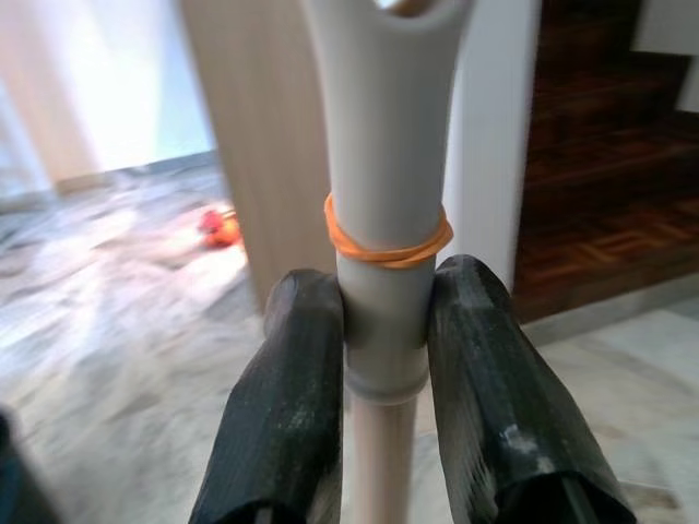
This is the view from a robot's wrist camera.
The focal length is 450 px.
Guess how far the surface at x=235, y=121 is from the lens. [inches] 42.3 inches
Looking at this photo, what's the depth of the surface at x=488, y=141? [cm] 85.7 centimetres
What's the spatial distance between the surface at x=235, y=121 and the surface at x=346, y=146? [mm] 1092 millimetres
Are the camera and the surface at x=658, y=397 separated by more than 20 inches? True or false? true
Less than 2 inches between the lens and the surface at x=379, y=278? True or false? false
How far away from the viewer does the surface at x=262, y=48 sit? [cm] 101.2 centimetres
